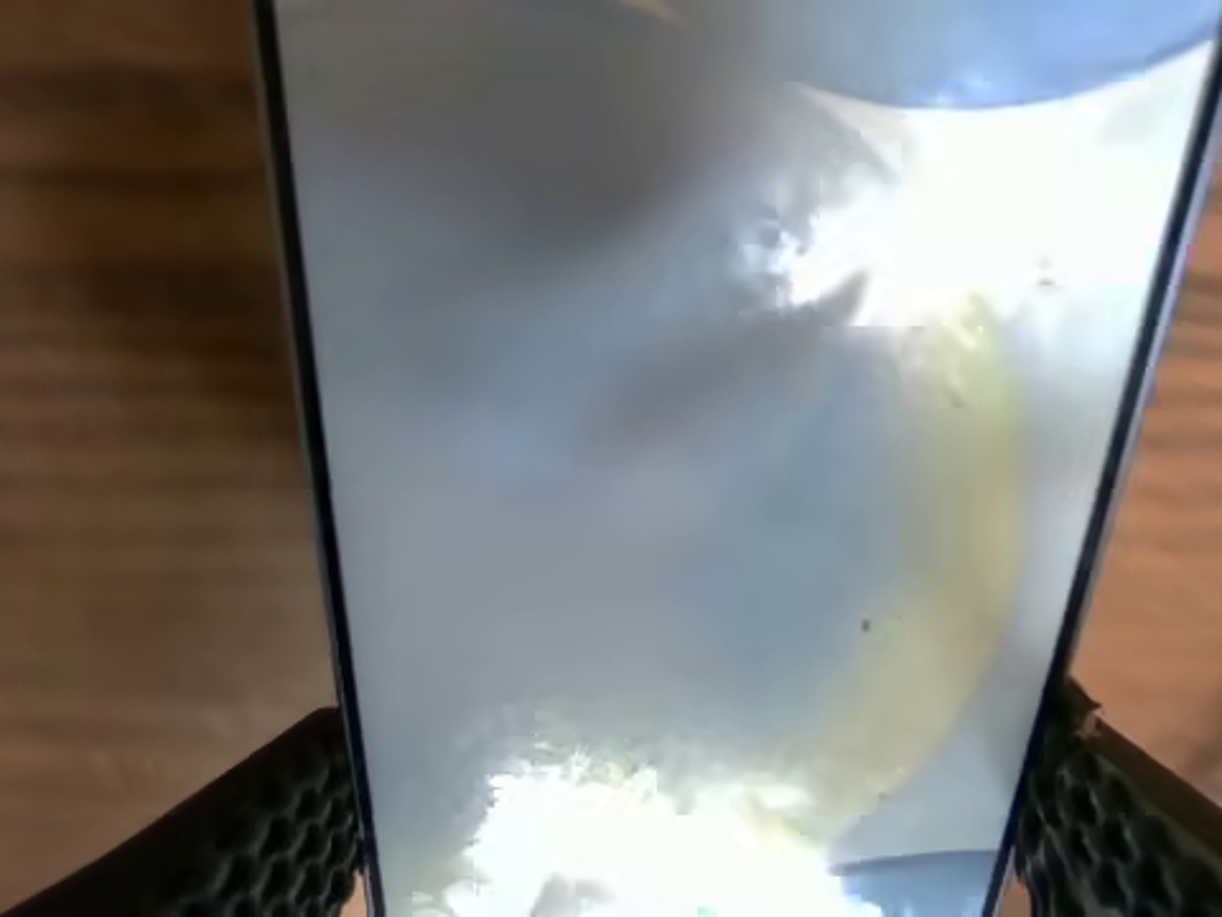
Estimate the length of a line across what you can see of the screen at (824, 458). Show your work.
Physical size ≈ 7.3 cm
Edges: (311, 458), (1126, 458)
Size in pixels = 1126 - 311 = 815 px
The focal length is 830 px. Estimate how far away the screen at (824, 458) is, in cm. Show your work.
Distance from the camera = focal length × physical size / size in pixels = 830 × 7.3 / 815 = 7.4 cm
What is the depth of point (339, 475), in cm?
7.4
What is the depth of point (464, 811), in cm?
8.7
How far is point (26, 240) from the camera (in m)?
0.081
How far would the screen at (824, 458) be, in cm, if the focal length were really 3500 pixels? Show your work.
Distance from the camera = focal length × physical size / size in pixels = 3500 × 7.3 / 815 = 31.3 cm
